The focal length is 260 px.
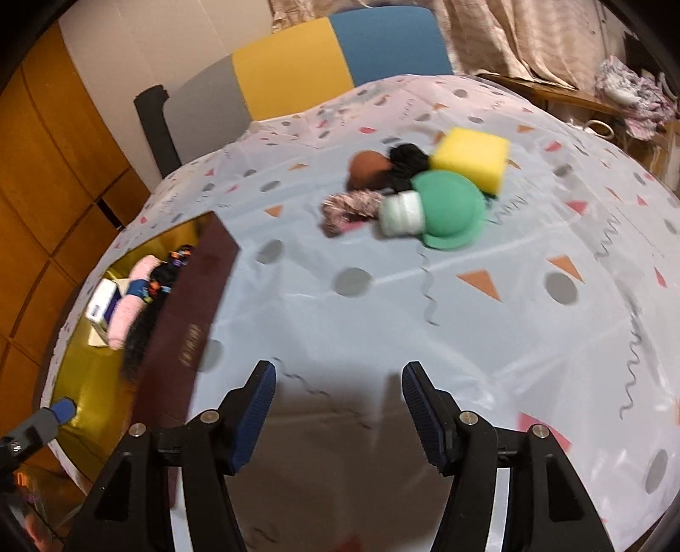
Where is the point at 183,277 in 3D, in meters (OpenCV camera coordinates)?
(-0.122, -0.016, 0.182)

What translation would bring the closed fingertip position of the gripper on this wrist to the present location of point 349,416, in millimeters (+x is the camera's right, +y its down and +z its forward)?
(5, 32, 11)

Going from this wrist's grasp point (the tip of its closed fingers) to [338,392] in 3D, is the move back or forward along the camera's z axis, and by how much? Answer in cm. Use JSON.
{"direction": "forward", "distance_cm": 2.1}

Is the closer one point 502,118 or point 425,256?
point 425,256

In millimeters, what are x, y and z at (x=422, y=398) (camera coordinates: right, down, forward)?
(31, 38, 88)

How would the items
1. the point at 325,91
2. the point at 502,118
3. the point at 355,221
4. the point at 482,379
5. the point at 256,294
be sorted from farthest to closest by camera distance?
the point at 325,91
the point at 502,118
the point at 355,221
the point at 256,294
the point at 482,379

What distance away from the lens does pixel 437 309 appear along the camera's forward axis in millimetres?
169

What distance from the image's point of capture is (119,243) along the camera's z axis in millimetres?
539

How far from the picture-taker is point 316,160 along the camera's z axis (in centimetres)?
37.0

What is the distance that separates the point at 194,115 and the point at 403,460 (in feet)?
3.867

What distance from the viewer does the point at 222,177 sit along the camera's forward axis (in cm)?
50.3

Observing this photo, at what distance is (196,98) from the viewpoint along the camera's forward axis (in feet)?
2.247

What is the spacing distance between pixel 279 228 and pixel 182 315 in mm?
143

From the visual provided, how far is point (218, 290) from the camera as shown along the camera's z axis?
0.228 metres

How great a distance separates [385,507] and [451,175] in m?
0.243

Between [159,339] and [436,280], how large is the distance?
204mm

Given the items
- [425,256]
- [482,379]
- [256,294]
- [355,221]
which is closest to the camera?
[482,379]

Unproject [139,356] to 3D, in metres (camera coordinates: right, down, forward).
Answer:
(-0.171, 0.051, 0.173)

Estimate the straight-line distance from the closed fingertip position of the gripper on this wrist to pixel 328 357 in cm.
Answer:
3.9

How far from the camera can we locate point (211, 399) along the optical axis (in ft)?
0.554

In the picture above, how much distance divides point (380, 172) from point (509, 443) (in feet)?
0.801

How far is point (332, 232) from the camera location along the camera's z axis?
0.245 m

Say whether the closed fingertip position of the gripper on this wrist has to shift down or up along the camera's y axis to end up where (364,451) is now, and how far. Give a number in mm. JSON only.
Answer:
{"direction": "down", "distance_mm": 47}

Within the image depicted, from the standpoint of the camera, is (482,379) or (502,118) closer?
(482,379)

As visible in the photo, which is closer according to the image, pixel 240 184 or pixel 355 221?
pixel 355 221

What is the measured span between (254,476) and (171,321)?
122 millimetres

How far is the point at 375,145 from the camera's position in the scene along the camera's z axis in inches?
13.98
